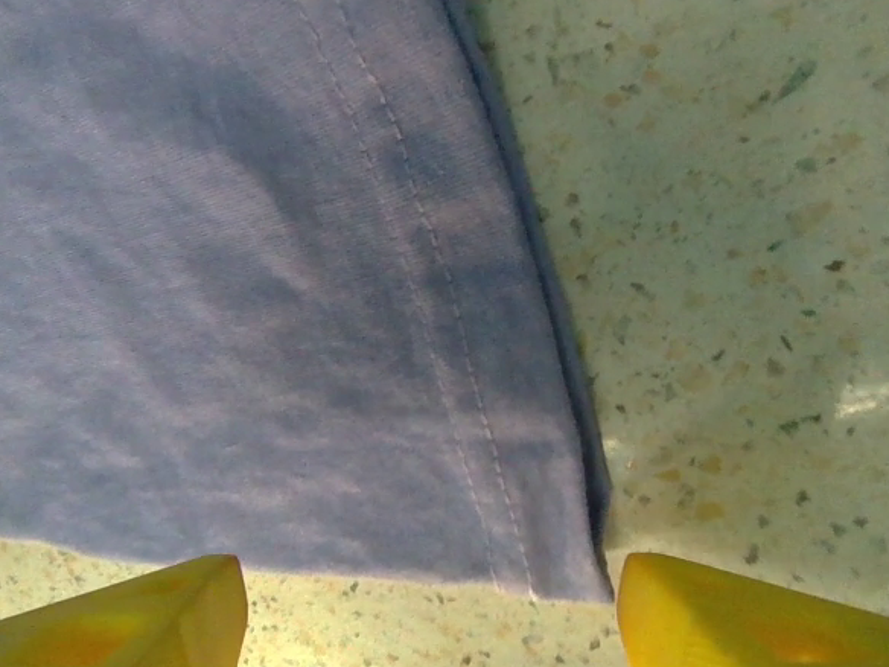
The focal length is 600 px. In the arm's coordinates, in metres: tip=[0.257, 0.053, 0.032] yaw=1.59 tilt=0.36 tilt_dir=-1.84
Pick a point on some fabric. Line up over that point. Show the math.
Fabric: pixel (248, 319)
Spot straight below the gripper: (470, 509)
Gap right in the image: about -0.044 m
Gap up in the image: about 0.034 m
Image right, in the arm's axes = (cos(yaw), sin(yaw)) = (cos(1.59), sin(1.59)) = (-0.019, 1.000)
Image up, in the arm's axes = (-sin(yaw), cos(yaw)) = (-1.000, -0.019)
Move = gap right * image right + gap up * image up = -0.044 * (-0.019, 1.000) + 0.034 * (-1.000, -0.019) = (-0.033, -0.045) m
Target = tip + move = (0.257, 0.053) + (-0.033, -0.045) = (0.224, 0.008) m
Distance to move = sqrt((-0.033)^2 + (-0.045)^2) = 0.056 m
Lined up before moving (within 0.02 m)? 0.056 >= 0.02, so no
